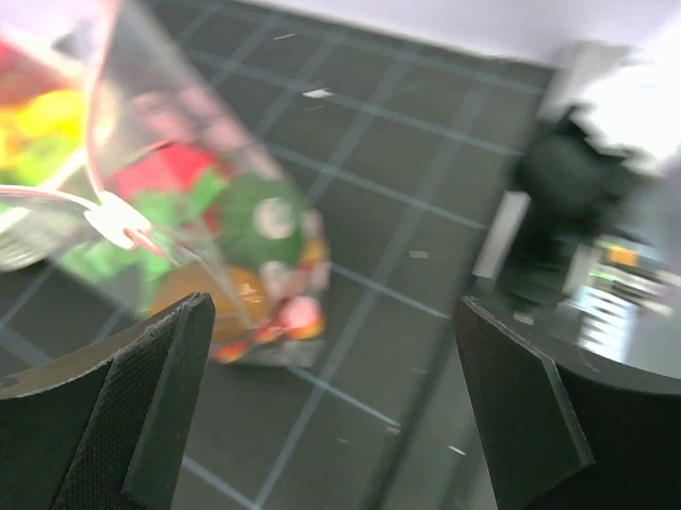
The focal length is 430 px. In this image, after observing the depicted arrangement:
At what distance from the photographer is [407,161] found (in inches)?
18.64

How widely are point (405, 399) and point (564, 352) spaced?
0.283 m

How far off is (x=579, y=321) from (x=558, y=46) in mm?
368

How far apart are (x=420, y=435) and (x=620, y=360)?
0.180 metres

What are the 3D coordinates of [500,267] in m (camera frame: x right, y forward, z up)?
(0.149, 0.394, -0.012)

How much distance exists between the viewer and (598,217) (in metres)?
0.285

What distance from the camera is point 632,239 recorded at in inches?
15.67

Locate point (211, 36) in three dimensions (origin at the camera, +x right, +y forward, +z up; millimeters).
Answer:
(-189, 620, 320)

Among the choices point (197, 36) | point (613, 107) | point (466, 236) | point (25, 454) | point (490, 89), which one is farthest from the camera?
point (197, 36)

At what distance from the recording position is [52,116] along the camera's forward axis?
467 millimetres

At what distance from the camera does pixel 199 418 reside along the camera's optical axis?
1.200 ft

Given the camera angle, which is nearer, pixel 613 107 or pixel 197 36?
pixel 613 107

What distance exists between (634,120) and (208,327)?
0.276m

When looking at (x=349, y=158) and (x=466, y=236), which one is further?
(x=349, y=158)

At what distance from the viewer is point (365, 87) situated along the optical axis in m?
0.536

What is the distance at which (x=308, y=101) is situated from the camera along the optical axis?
1.755ft

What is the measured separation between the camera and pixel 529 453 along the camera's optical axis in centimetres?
9.3

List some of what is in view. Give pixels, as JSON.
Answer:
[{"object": "food", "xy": [256, 217]}]
